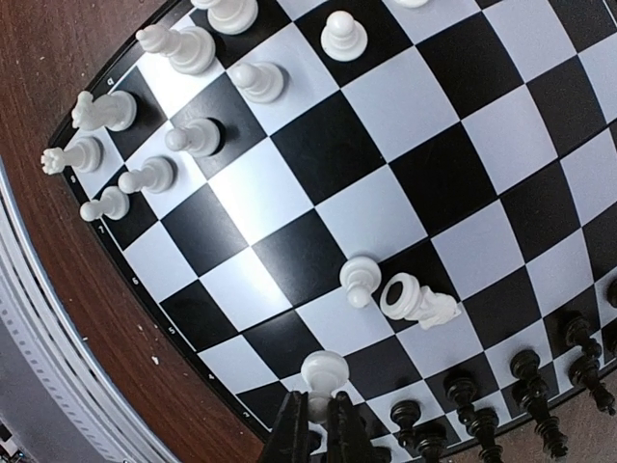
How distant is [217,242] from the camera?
0.134 metres

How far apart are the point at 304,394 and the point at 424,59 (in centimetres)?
11.7

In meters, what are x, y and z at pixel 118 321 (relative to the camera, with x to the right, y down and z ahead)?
(-0.127, 0.060, 0.182)

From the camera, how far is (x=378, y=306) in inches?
5.13

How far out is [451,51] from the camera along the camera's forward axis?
0.098 meters

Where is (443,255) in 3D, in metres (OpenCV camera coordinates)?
(0.050, 0.010, 0.120)

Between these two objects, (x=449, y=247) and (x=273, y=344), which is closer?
(x=449, y=247)

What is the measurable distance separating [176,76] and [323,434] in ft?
0.638

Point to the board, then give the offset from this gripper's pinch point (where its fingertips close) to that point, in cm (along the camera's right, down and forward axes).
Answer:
(328, 145), offset (0.4, -8.5, 2.3)

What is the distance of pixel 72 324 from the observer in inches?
7.61

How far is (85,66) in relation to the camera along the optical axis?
0.135 m

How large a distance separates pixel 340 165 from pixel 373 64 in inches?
1.53

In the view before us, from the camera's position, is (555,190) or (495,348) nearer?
(555,190)

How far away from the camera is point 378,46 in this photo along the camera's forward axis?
102 mm

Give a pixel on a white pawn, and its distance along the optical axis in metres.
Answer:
(325, 370), 0.097 metres

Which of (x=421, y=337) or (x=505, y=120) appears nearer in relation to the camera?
(x=505, y=120)

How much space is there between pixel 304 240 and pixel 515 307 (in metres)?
0.096

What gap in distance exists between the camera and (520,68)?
95 mm

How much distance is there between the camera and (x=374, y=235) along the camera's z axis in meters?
0.122
